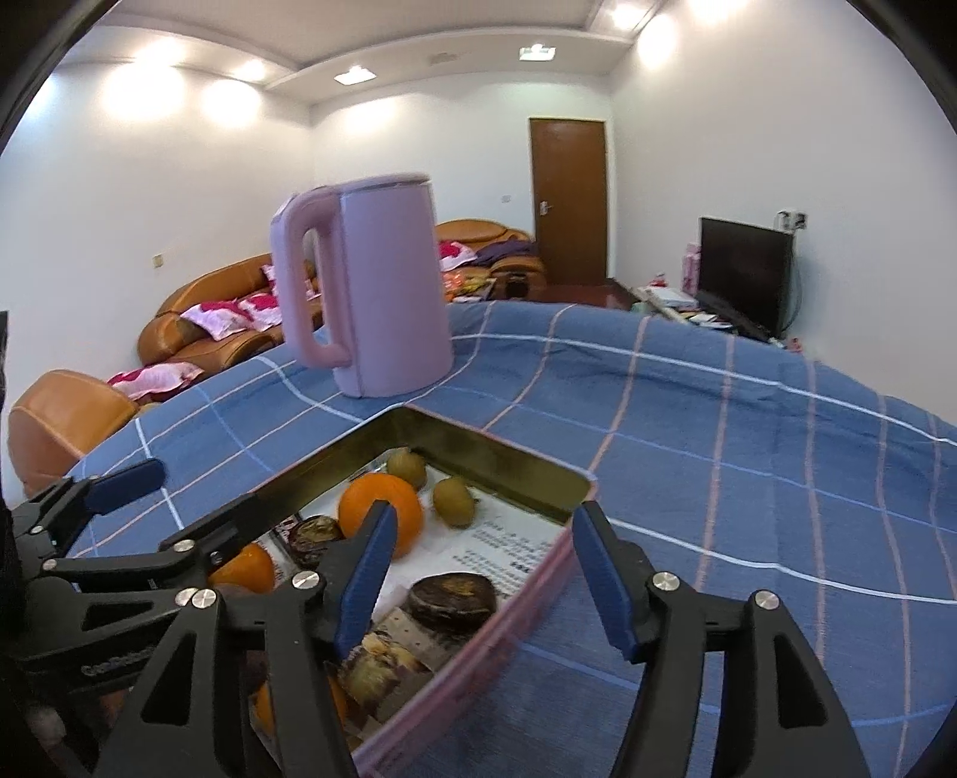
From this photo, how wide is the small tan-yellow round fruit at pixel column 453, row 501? Around 2.3 cm across.
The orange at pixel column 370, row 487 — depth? Looks like 18.7 cm.
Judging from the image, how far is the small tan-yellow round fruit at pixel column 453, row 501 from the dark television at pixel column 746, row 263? 174.4 cm or so.
